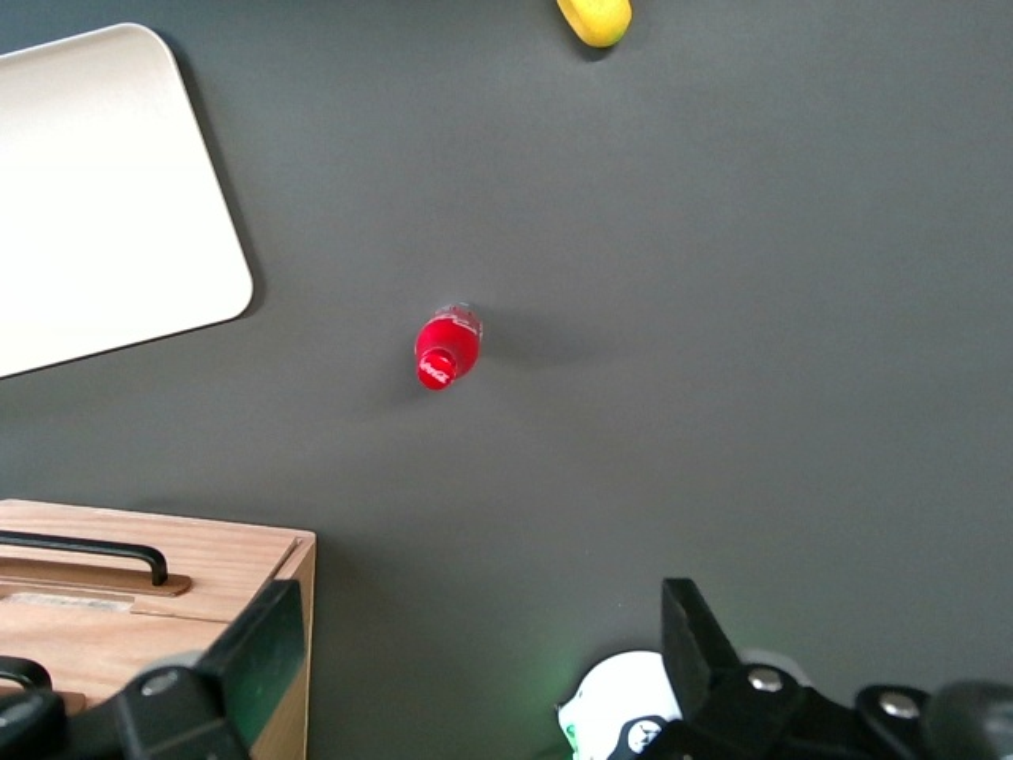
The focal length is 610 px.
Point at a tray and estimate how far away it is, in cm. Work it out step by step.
Position in the image: (110, 205)
Edges: (53, 41), (130, 345)
Size in pixels = sqrt((130 - 53)^2 + (345 - 41)^2) = 314 px
True size ≈ 27.2 cm
Depth = focal length * true size / size in pixels = 610 * 27.2 / 314 = 52.8 cm
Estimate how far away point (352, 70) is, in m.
0.544
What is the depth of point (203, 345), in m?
0.602
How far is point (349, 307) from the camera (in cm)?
59.7
